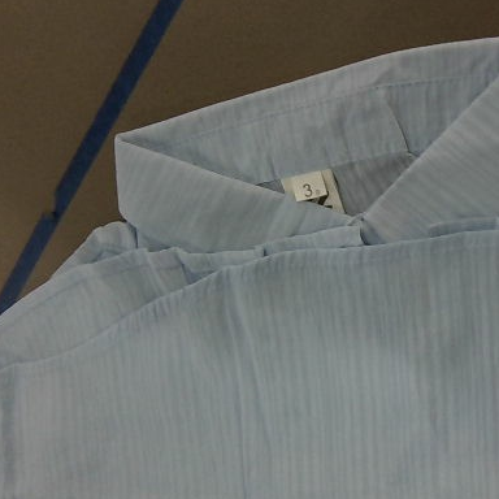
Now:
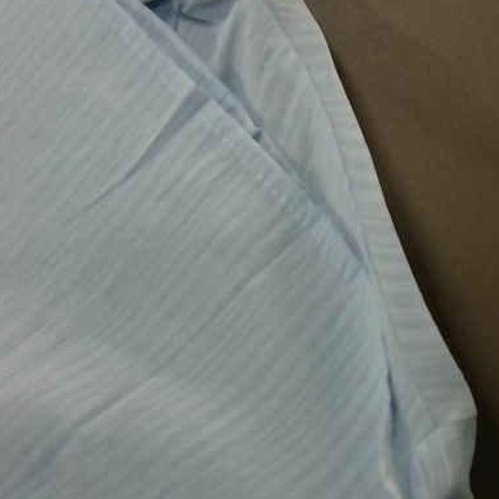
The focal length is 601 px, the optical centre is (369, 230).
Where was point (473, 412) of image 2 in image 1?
out of view
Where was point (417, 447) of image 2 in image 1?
out of view
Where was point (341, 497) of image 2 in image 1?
out of view
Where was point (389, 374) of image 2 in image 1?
out of view
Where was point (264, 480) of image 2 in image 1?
out of view
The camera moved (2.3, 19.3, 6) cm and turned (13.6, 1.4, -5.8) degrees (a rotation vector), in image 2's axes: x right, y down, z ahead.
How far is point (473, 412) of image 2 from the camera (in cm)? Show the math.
Same point in image 1: out of view, so can't triangulate
Estimated depth ≈ 16.1 cm
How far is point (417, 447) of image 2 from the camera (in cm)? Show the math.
Same point in image 1: out of view, so can't triangulate
Estimated depth ≈ 16.2 cm
